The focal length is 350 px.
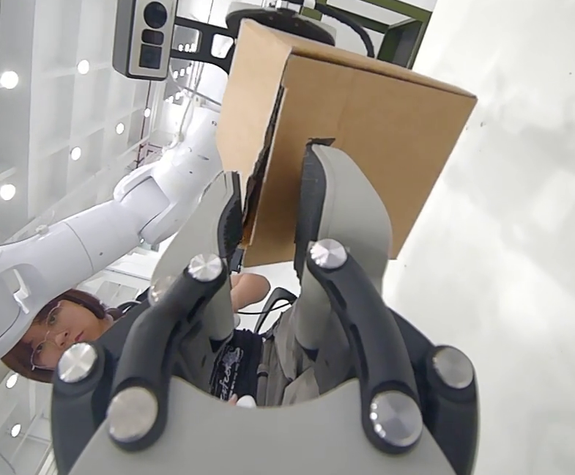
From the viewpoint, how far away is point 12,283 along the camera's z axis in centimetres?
42.3

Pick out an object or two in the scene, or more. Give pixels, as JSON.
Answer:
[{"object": "carton", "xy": [365, 124]}]

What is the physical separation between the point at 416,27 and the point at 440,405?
1095mm

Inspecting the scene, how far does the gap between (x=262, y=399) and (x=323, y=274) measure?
821 millimetres

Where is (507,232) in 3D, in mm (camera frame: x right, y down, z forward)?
(178, -3, 288)

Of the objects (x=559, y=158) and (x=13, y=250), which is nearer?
(x=559, y=158)

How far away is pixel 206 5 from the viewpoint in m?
5.582

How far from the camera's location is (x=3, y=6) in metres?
3.316

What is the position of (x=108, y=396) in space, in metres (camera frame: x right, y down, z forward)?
(-0.036, 0.032, 0.073)

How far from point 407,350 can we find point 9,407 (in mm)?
5942

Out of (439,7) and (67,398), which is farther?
(439,7)

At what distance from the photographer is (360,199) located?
0.098m

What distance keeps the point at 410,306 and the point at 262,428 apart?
15.35 inches

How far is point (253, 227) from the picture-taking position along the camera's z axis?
0.454 feet

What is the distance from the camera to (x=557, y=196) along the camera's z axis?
245 millimetres

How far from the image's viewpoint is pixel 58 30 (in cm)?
385.4

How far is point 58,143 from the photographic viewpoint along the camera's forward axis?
4.508 m

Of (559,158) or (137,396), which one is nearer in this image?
(137,396)
